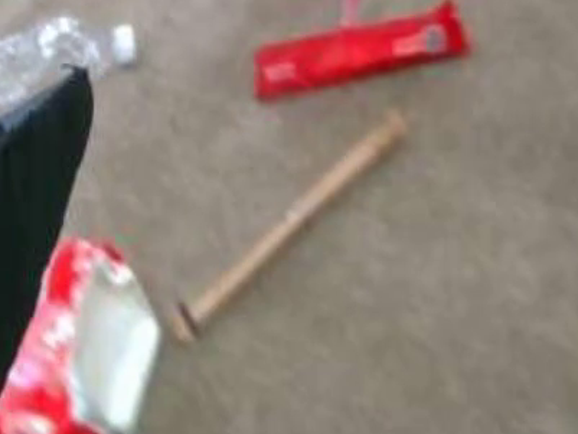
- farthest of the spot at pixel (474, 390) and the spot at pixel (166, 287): the spot at pixel (166, 287)
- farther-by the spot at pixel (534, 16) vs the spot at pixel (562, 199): 6.0 inches
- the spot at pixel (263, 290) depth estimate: 22.2 inches
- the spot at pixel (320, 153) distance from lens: 25.5 inches
